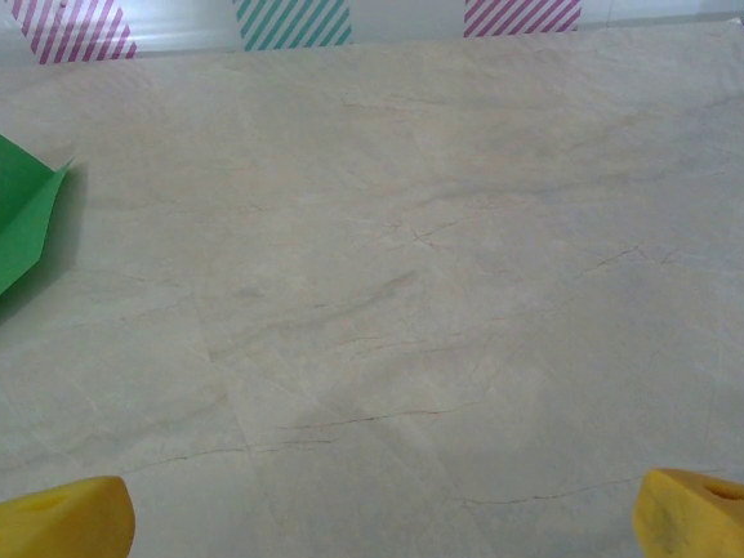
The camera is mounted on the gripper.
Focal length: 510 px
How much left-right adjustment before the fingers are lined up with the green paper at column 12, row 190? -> left by 0.197 metres
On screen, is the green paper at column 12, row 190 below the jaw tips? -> no
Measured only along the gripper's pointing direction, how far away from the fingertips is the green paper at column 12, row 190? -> 0.201 metres
